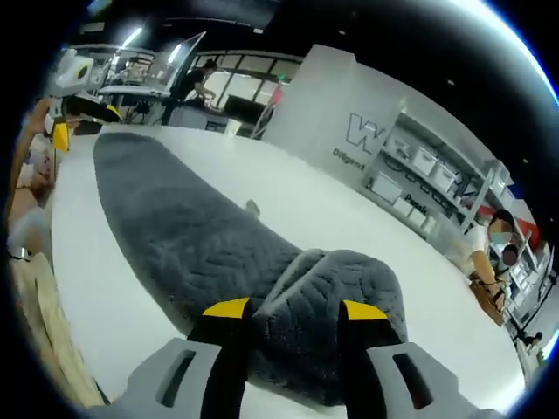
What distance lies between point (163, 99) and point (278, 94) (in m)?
2.478

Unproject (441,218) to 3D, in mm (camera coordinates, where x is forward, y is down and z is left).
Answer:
(1267, 7, -1389)

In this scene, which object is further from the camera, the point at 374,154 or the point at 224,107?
the point at 224,107

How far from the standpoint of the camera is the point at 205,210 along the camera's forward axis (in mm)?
210

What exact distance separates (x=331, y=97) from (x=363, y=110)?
528 millimetres

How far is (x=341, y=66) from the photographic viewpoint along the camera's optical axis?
2.091 metres

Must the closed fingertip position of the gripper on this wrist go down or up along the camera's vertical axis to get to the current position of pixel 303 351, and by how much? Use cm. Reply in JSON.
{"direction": "down", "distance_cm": 3.2}

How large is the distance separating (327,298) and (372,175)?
2461 millimetres

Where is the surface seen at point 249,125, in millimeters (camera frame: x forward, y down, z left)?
(2678, -1499, 644)

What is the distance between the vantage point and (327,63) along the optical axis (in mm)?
2122

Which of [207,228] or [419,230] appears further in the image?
[419,230]

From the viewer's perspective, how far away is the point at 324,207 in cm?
47.8

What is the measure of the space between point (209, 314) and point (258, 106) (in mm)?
3680

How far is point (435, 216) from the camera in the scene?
2026 millimetres

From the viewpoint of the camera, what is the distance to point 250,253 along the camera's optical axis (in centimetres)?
18.3

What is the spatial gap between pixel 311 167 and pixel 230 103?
3319mm

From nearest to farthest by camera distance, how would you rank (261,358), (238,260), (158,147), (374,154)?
(261,358)
(238,260)
(158,147)
(374,154)

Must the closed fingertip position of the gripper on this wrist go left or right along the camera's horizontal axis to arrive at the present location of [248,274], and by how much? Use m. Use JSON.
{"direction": "left", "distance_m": 0.048}

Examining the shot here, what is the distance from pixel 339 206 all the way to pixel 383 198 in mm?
1945

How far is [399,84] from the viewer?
1.919m

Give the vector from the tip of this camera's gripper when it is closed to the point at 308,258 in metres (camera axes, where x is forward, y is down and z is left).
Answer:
(0.067, -0.011, -0.010)

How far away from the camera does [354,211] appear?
0.600 m

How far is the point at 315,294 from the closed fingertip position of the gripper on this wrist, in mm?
11

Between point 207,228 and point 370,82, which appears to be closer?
point 207,228

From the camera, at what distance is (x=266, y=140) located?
2.764 meters

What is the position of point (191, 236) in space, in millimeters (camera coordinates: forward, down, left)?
(161, 19, 94)

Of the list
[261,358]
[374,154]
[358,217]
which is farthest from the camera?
[374,154]
